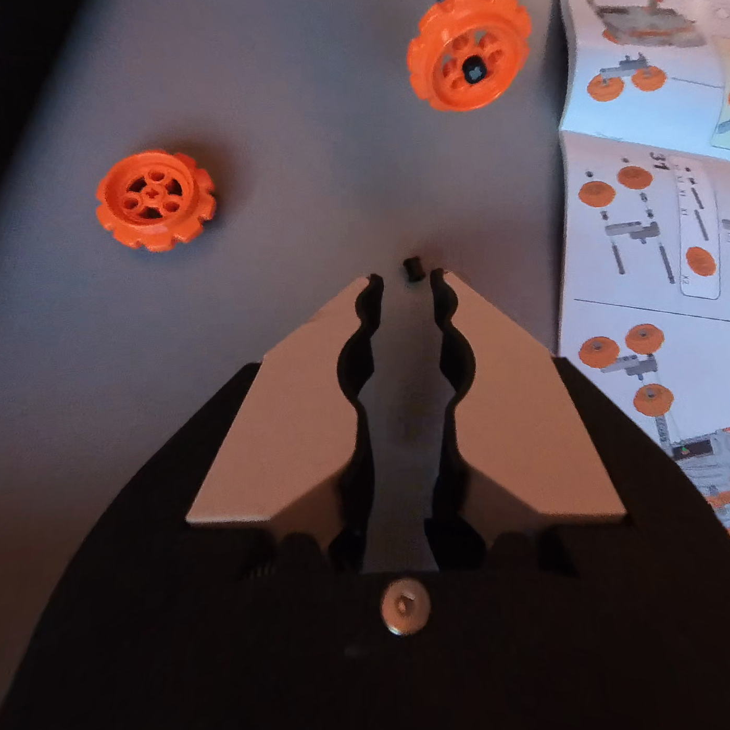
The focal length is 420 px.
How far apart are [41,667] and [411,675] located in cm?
4.3

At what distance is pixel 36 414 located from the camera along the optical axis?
155mm

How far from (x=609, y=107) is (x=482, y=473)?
187mm

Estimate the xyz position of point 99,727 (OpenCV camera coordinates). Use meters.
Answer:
(-0.025, 0.035, 0.050)

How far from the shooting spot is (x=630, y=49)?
0.162 meters

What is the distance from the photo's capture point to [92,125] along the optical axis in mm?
170

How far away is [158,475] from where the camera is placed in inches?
3.05

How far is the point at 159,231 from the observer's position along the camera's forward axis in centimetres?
15.2

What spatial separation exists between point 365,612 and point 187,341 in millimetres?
128

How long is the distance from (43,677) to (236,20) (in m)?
0.226

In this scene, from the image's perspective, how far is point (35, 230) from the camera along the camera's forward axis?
16.3 centimetres

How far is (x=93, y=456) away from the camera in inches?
6.03

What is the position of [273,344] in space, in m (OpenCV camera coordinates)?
(-0.032, -0.009, 0.159)

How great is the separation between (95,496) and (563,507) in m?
0.145

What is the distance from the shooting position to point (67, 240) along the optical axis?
0.163 meters

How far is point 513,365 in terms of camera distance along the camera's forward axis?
3.58 inches

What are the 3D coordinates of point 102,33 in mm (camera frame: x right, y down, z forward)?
(-110, -142, 176)

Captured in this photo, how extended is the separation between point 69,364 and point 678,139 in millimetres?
267
